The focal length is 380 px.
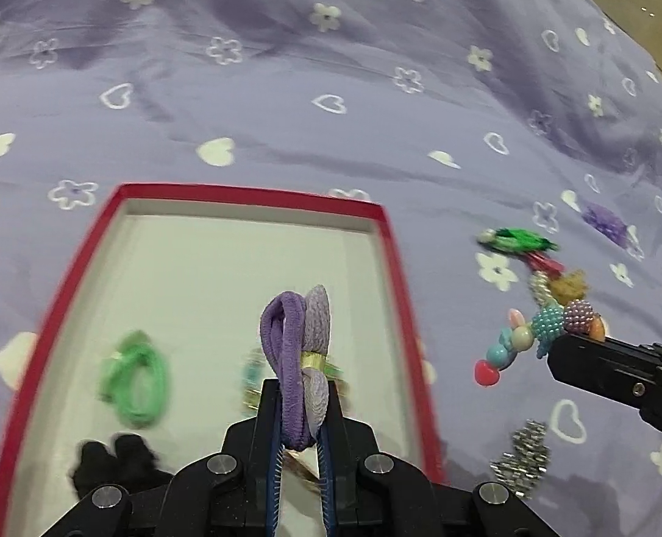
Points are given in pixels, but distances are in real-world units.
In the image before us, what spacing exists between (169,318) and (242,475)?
6.47 inches

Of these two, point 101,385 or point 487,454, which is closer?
point 101,385

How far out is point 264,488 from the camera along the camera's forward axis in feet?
0.236

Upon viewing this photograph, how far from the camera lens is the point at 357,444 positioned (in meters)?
0.086

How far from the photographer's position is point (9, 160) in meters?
0.256

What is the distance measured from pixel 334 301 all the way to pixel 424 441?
112 millimetres

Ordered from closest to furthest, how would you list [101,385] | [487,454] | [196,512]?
1. [196,512]
2. [101,385]
3. [487,454]

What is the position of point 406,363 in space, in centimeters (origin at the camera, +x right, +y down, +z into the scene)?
(4.5, 5.5, 21.3)

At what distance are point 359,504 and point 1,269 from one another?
0.279 meters

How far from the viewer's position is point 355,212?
30.0 cm

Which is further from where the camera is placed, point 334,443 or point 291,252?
point 291,252

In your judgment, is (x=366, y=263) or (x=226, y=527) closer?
(x=226, y=527)

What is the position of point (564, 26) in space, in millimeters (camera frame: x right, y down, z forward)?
(423, -435, 468)

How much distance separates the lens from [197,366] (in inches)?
7.83

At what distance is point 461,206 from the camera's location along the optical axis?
1.188 feet

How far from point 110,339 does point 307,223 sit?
173mm

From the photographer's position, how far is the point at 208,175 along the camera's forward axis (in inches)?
12.81

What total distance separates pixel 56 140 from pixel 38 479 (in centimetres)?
31.3

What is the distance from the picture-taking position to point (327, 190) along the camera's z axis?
33.9cm

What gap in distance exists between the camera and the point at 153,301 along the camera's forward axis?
0.222 m

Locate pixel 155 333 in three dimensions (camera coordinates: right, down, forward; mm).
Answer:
(-105, 38, 207)

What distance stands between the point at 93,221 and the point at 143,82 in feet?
0.653

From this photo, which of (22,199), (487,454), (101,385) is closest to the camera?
(101,385)
